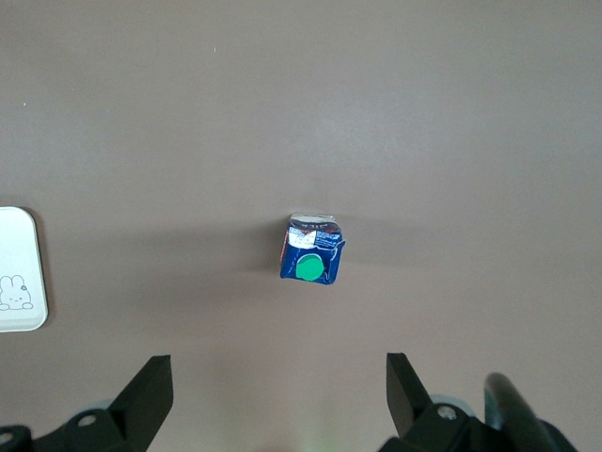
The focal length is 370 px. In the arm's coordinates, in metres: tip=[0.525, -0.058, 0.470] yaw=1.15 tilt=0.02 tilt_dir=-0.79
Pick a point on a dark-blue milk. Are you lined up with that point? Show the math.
Dark-blue milk: pixel (311, 250)
Where the gripper would land: (293, 248)
Error right in the picture ≈ 0.022 m
Error up in the picture ≈ -0.002 m
Picture right, in the arm's axes = (cos(yaw), sin(yaw)) = (cos(1.15), sin(1.15)) = (0.408, 0.913)
Picture up, in the arm's axes = (-sin(yaw), cos(yaw)) = (-0.913, 0.408)
Move = error right × picture right + error up × picture up = 0.022 × (0.408, 0.913) + (-0.002) × (-0.913, 0.408) = (0.011, 0.019) m
Goal = tip + move = (0.525, -0.058) + (0.011, 0.019) = (0.536, -0.039) m
Distance to move = √(0.011² + 0.019²) = 0.022 m
Lined up (within 0.02 m)? 0.022 ≥ 0.02, so no
